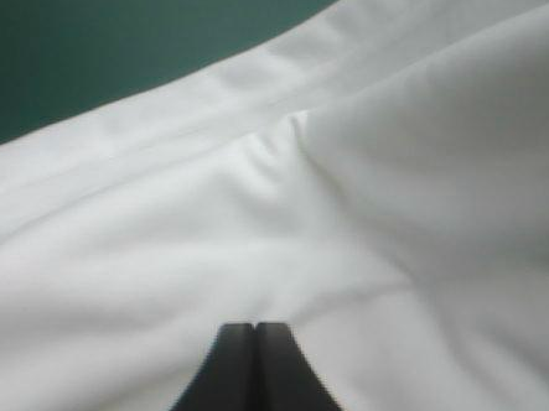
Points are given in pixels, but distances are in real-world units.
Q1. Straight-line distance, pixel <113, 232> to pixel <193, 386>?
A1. approx 0.123 m

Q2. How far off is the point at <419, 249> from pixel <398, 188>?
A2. Best guess: 0.022 m.

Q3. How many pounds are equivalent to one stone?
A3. 14 pounds

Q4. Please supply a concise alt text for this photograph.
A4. Close view of creased white fabric against a dark green surface, with black gripper tips at the bottom.

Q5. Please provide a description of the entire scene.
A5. A white, softly wrinkled piece of fabric fills most of the view, with a band resembling a hem along its upper edge. A dark teal-green surface is visible beyond the fabric at the upper left. The dark tips of the gripper appear at the bottom of the image, in front of the fabric.

